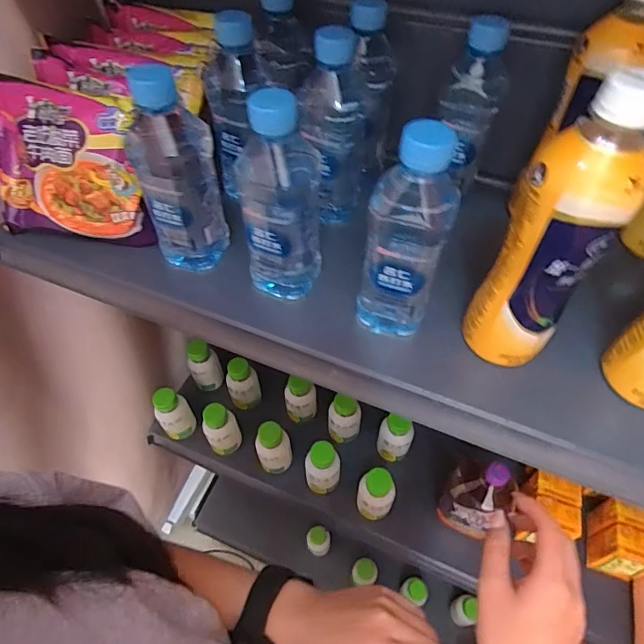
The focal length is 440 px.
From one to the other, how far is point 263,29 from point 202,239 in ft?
0.736

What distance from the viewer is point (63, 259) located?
457mm

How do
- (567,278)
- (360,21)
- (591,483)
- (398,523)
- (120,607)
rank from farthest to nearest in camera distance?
1. (398,523)
2. (360,21)
3. (591,483)
4. (567,278)
5. (120,607)

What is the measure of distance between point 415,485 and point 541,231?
0.679 m

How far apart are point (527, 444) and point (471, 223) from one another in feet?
0.974

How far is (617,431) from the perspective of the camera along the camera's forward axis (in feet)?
1.324

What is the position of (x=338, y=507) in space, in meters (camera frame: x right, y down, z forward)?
(0.031, 0.341, 0.814)

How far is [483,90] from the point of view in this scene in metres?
0.394

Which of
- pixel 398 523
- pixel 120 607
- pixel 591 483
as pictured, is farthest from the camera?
pixel 398 523

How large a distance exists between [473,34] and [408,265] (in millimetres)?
221

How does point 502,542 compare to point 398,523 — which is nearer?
point 502,542

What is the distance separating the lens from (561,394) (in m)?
0.450

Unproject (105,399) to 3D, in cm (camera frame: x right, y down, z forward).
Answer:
(-33.4, 12.0, 68.6)

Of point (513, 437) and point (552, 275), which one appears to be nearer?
point (552, 275)

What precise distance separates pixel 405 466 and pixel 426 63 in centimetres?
68.2

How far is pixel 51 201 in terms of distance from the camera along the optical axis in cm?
42.3

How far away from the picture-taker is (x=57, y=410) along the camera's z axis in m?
0.642

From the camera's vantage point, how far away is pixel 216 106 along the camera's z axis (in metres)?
0.437

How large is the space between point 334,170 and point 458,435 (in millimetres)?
268

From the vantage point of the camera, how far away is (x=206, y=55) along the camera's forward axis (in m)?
0.468

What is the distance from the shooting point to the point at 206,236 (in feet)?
1.327

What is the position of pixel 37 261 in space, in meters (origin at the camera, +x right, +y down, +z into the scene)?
(-0.294, -0.062, 0.458)

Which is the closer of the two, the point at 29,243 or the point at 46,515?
the point at 46,515
